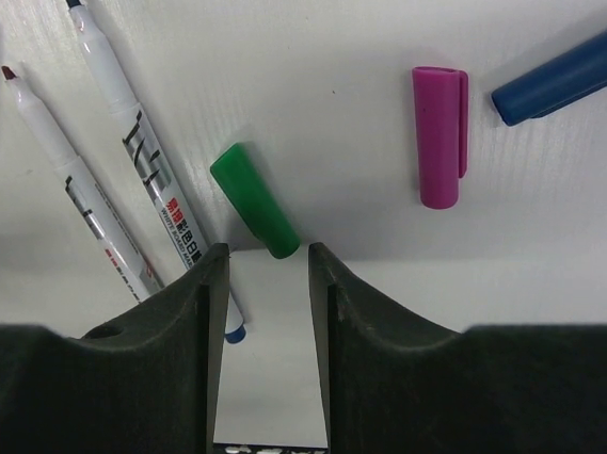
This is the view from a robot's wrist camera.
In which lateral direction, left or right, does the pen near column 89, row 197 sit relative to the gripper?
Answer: left
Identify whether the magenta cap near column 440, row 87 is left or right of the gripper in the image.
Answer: right
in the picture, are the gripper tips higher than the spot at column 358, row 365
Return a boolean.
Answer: True
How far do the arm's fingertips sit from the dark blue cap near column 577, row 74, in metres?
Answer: 0.102
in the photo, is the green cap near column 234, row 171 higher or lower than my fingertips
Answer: Higher
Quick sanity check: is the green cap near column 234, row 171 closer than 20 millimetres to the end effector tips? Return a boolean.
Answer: False
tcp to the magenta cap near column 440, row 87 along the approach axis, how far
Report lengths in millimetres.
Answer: 9
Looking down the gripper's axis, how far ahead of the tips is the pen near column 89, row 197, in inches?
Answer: 0.5
